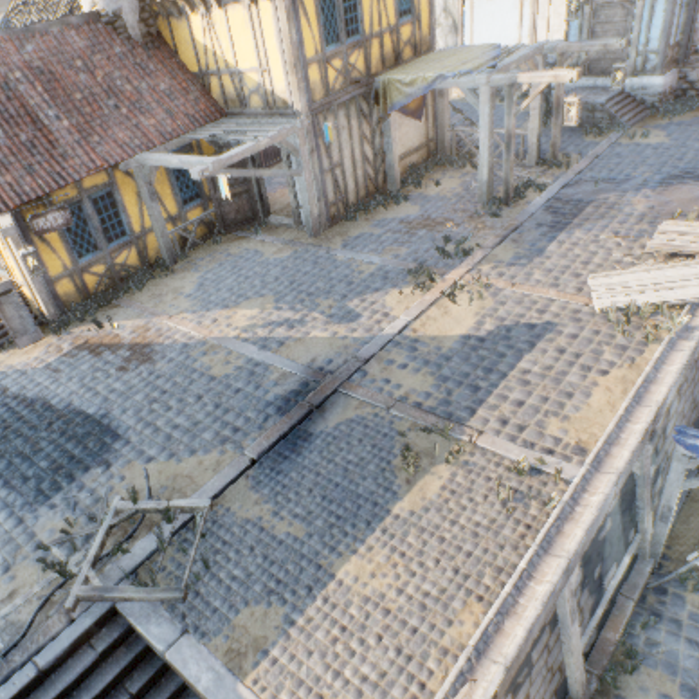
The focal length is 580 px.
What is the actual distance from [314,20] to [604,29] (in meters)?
10.5

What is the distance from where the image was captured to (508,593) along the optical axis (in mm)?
6389

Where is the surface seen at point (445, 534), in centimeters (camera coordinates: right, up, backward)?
(115, -229, -722)

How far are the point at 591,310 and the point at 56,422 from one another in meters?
9.80

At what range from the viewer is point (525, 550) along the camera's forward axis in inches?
273

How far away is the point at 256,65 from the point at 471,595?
486 inches

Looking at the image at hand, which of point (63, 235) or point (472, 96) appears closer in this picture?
point (63, 235)

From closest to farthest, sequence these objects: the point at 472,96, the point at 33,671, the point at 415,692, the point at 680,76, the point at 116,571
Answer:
the point at 415,692
the point at 33,671
the point at 116,571
the point at 472,96
the point at 680,76

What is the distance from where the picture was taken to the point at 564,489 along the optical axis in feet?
25.0

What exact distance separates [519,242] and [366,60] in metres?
6.08

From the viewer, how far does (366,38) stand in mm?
14666

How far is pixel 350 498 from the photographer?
784cm

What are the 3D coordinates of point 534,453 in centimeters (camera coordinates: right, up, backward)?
(245, -142, -813)

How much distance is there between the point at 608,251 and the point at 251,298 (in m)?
7.44

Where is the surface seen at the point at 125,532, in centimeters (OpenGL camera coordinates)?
(-316, -257, -767)

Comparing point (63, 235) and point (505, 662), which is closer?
point (505, 662)

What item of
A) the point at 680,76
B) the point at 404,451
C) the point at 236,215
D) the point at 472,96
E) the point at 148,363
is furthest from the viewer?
the point at 680,76

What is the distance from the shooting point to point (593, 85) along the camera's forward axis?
64.9 ft

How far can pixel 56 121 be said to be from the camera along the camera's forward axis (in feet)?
40.6

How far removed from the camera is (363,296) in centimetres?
1229

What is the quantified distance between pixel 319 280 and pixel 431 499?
6.76m

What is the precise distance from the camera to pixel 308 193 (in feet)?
47.6

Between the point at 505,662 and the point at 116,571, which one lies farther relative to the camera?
the point at 116,571
